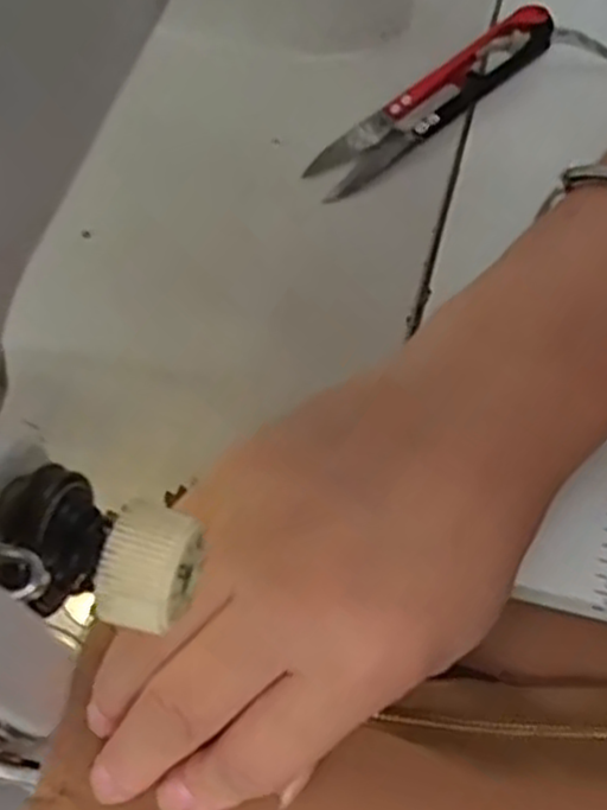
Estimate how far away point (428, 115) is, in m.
0.307
